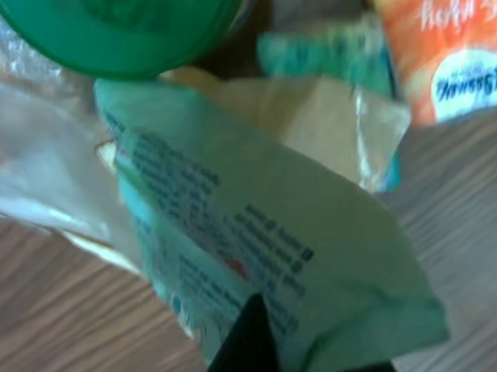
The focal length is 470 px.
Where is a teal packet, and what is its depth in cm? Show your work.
Position in the image: (338, 50)
Opposite edges: (272, 77), (390, 54)
Apparent size = √((390 − 272)² + (77 − 54)²) = 120 px
True size ≈ 4.8 cm
Depth = focal length × true size / apparent size = 470 × 4.8 / 120 = 18.8 cm
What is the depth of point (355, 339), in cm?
7.1
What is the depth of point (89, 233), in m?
0.194
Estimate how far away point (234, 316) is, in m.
0.091
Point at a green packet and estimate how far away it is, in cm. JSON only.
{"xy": [255, 223], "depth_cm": 8.6}
